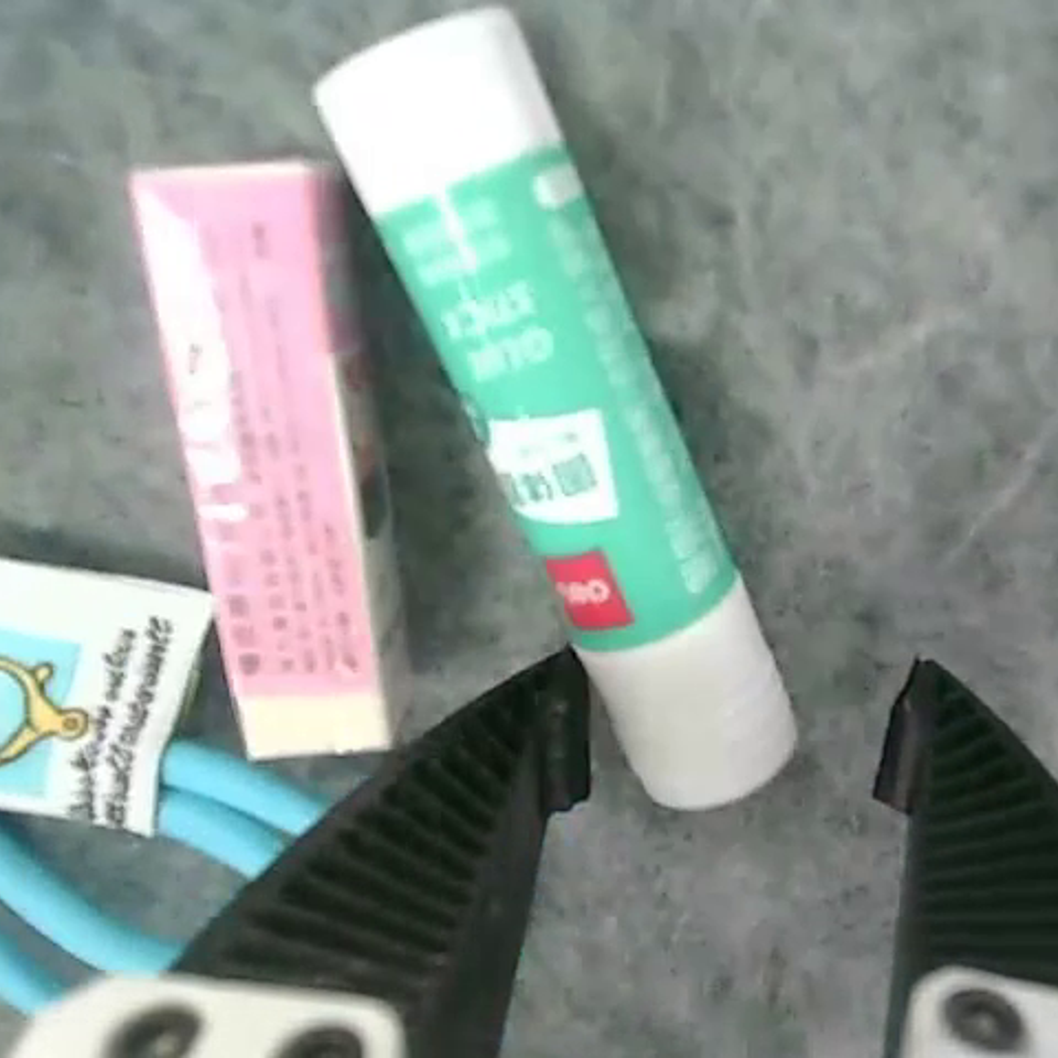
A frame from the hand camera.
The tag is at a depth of 4 inches.
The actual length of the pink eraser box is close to 2 inches.
